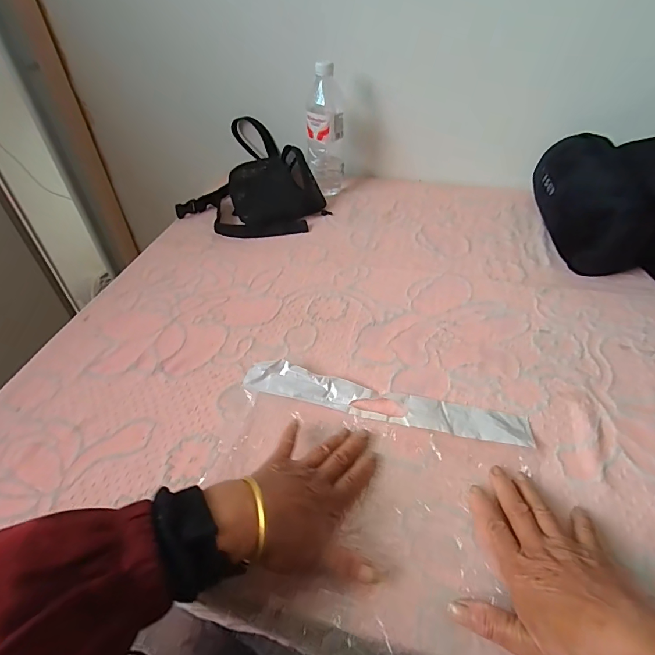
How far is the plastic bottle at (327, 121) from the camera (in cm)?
77.4
